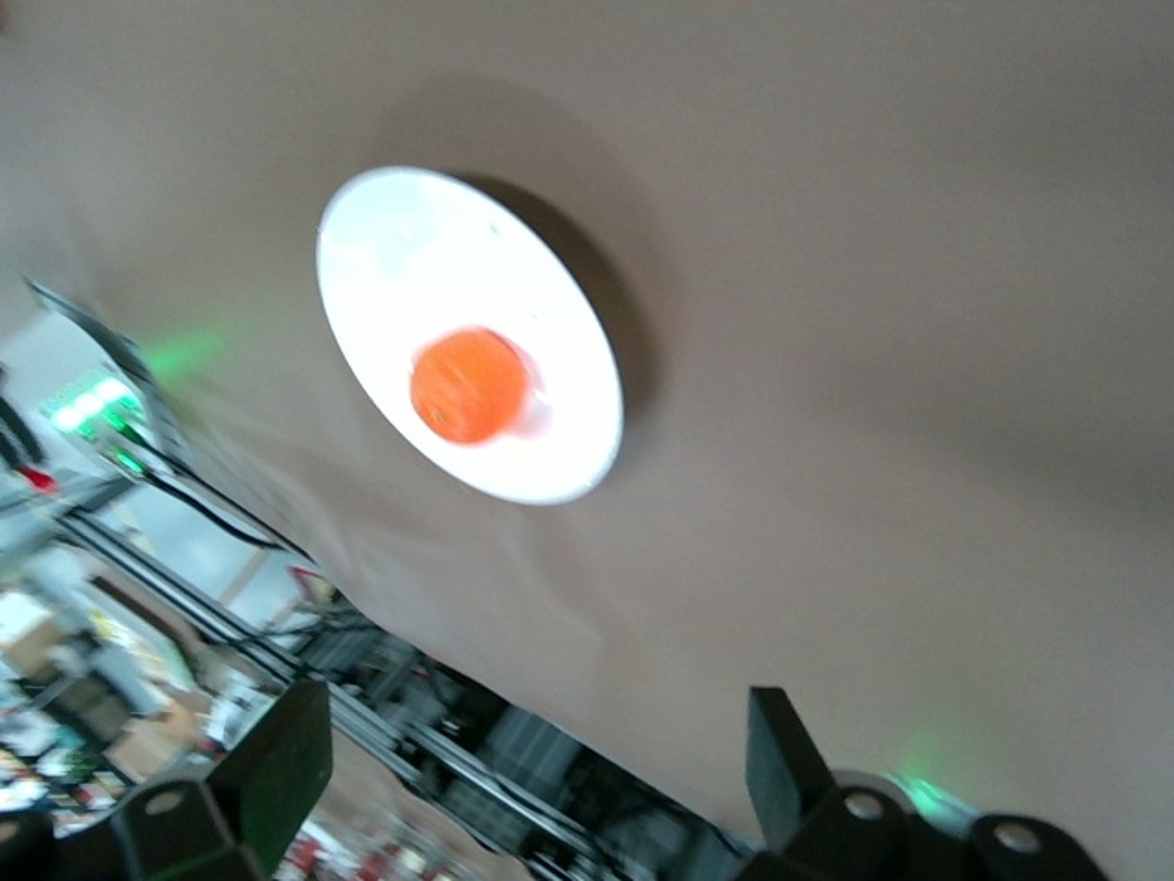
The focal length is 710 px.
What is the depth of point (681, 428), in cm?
41.9
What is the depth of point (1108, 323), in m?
0.270
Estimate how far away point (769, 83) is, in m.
0.283
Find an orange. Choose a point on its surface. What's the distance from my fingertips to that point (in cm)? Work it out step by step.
Where the fingertips would meet: at (544, 702), depth: about 16.4 cm
Orange: at (470, 380), depth: about 41.6 cm
Forward = object depth - fingertip depth = 41.6 - 16.4 = 25.2 cm
Right of the fingertips: about -6.0 cm
Down from the fingertips: about -9.6 cm
Total distance = sqrt(forward^2 + right^2 + down^2) = sqrt(25.2^2 + (-6.0)^2 + (-9.6)^2) = 27.6 cm
